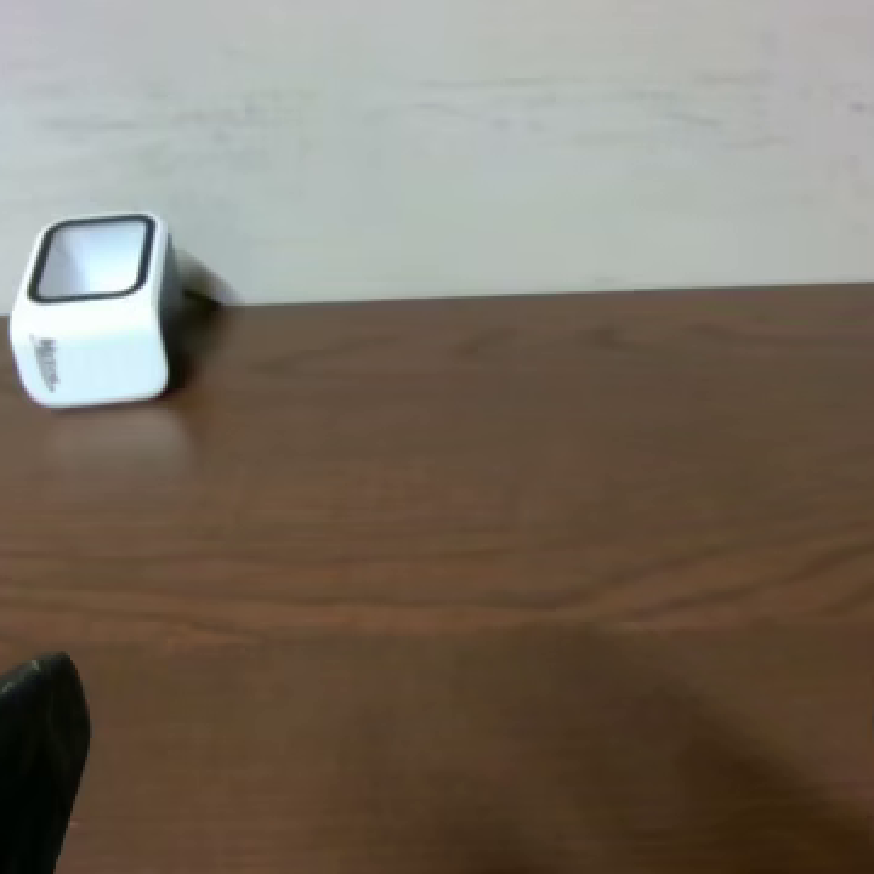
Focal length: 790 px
the white barcode scanner at (98,304) offset left or right (inches) = left: 8.9
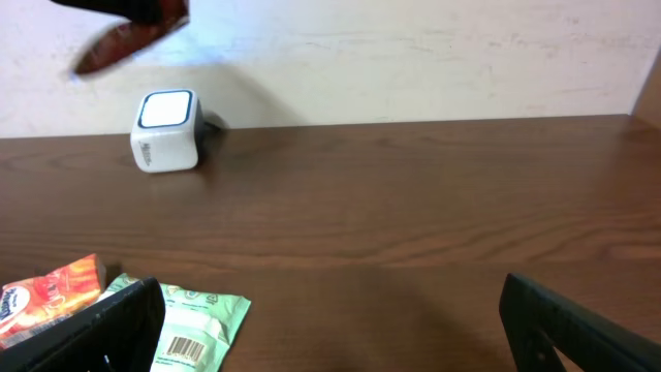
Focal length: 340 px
the orange packet at (42,300) offset left or right (inches) = left: 9.1
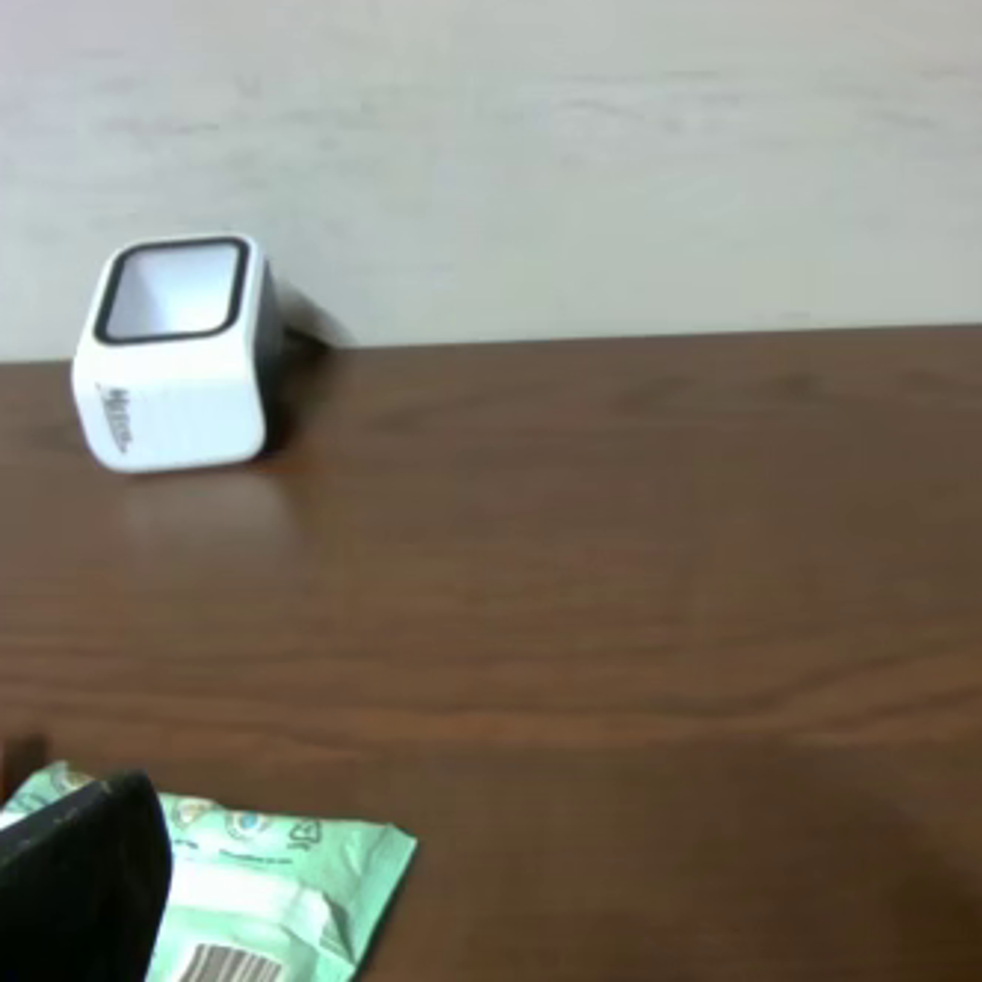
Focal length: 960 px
the teal packet at (285,879) offset left or right (inches) = left: 3.7
